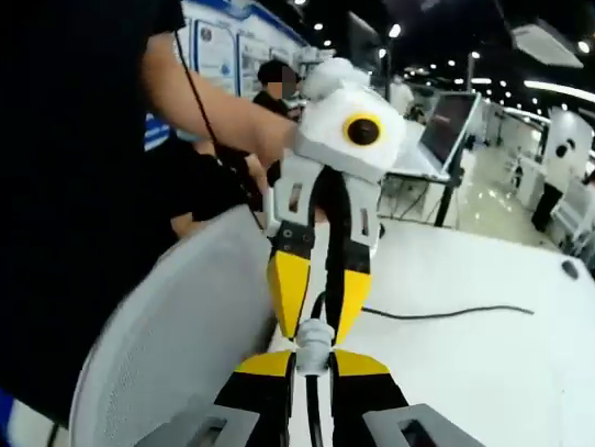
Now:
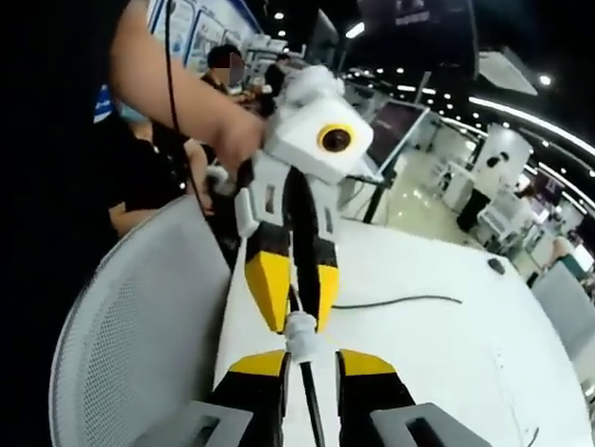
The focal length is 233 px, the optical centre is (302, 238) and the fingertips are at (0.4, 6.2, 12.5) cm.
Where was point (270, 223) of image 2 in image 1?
[292, 222]
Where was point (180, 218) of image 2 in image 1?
[235, 226]
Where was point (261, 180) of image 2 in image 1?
[288, 179]
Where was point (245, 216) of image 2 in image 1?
[268, 216]
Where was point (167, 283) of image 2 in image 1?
[219, 290]
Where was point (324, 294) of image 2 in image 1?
[347, 303]
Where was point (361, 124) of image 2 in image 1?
[391, 113]
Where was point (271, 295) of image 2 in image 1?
[283, 299]
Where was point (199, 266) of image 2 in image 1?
[255, 274]
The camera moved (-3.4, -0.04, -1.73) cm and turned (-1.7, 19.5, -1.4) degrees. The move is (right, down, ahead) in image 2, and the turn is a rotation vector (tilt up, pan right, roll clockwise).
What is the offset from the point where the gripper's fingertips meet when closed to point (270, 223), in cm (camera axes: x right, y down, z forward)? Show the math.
In image 1: (292, 222)
Lens distortion: small
Without the rotation = (292, 222) rotated by (1.7, -19.5, 1.4) degrees = (208, 212)
Parallax in x = 208 - 270 = -62 px
Pixels from centre = 208 - 302 = -94 px
Depth = (focal length × move right - pixels from centre × move ahead) / parallax = (233 × (-3.4) - (-94) × (-1.73)) / (-62) = (-792.2 - 162.62) / (-62) = -954.82 / (-62) = 15.4 cm
Right of the camera = (x - centre x) × depth / focal length = (270 - 302) × 15.4 / 233 = -2.1 cm
Down from the camera = (y - centre y) × depth / focal length = (223 - 238) × 15.4 / 233 = -1.0 cm
From the fingertips = (right, down, depth) - fingertips = (-2.1, -1.0, 15.4) - (0.4, 6.2, 12.5) = (-2.5, -7.2, 2.9) cm
Between the fingers? no
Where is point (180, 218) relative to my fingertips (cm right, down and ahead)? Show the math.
In image 1: (235, 226)
Lens distortion: too large to triangulate
Estimated depth ≈ 29.8 cm
Right of the camera ≈ -17.4 cm
Down from the camera ≈ -2.9 cm
From the fingertips = (right, down, depth) - fingertips = (-17.4, -2.9, 29.8) - (0.4, 6.2, 12.5) = (-17.8, -9.1, 17.3) cm
Between the fingers? no
